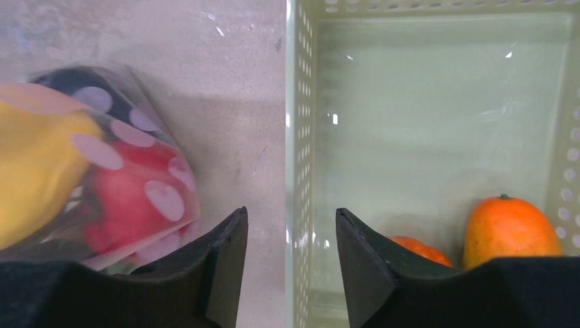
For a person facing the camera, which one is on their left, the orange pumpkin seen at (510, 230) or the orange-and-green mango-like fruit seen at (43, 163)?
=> the orange pumpkin
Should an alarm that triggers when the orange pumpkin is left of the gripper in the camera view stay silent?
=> yes
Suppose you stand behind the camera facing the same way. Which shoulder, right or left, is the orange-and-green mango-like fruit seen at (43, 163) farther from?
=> right
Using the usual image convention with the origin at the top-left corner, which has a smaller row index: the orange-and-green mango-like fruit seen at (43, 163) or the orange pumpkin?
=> the orange-and-green mango-like fruit
